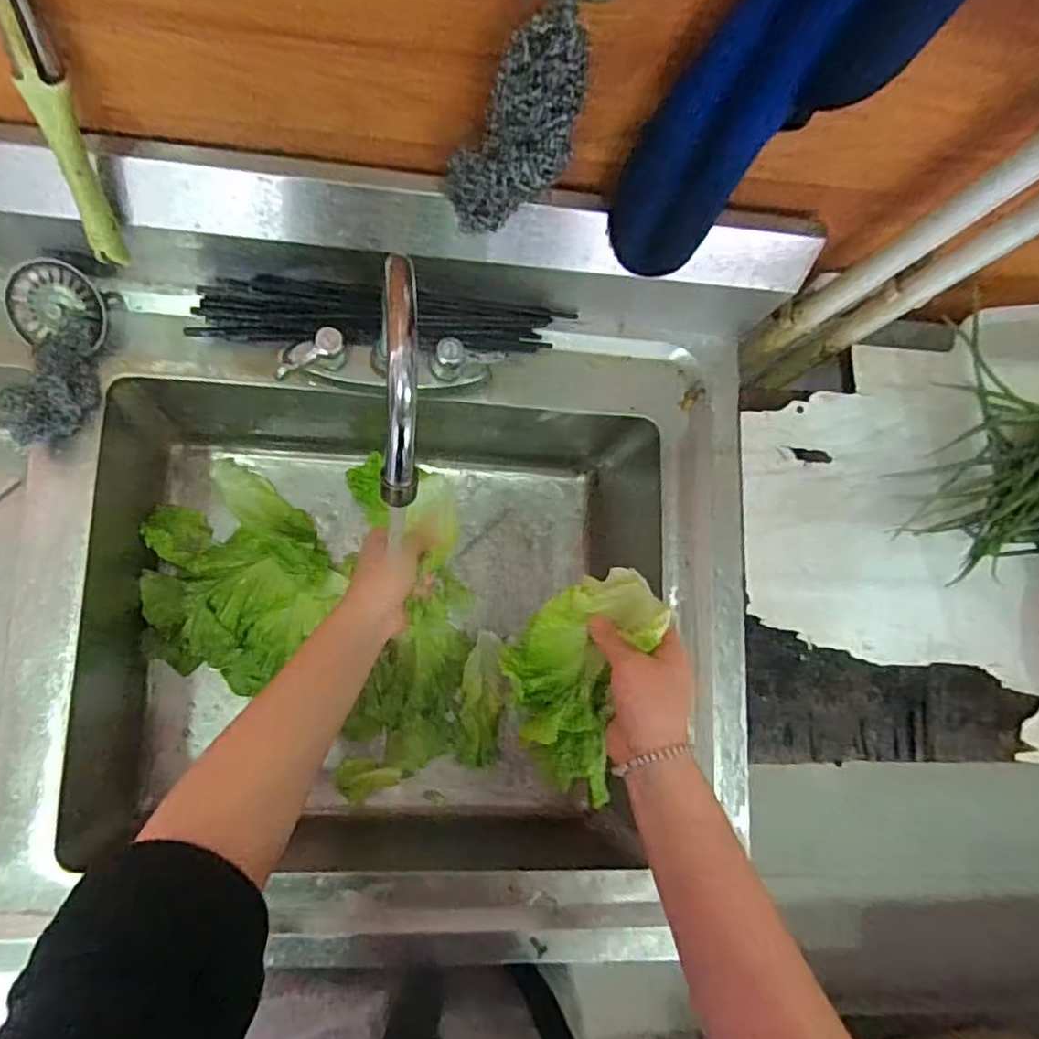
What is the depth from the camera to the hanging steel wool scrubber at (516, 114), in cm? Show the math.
Edges: (575, 1), (463, 231)
True size parallel to the image plane ≈ 16.1 cm
Size in the image = √((575 - 463)² + (231 - 1)²) = 256 px
Focal length ≈ 640 px
Depth = focal length · true size / size in the image = 640 · 16.1 / 256 = 40.2 cm
